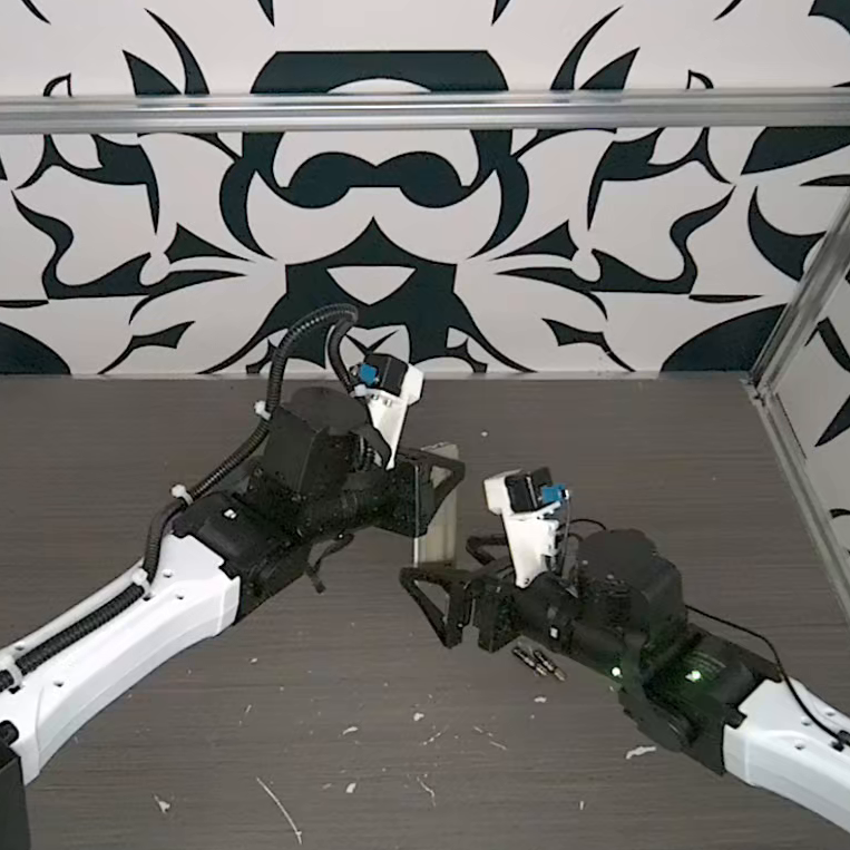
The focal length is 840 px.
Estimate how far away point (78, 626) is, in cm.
49.1
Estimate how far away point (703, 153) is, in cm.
101.4
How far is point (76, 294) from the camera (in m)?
1.156
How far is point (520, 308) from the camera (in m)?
1.176
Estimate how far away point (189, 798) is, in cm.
86.0
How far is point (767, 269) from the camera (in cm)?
113.7
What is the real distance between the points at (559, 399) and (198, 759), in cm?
70.9
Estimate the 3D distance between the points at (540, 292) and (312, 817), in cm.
73.7
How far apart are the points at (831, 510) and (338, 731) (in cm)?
74.3
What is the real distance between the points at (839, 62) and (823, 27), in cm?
5.5
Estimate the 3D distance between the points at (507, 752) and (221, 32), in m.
0.821
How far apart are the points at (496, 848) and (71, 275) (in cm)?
86.7
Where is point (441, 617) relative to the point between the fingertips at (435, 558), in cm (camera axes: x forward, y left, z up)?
-6.2, 0.2, -4.3
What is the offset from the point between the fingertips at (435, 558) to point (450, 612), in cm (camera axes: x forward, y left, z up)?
-9.3, -0.1, -3.3
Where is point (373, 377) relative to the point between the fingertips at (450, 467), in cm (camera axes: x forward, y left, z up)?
-9.2, 7.5, 7.3
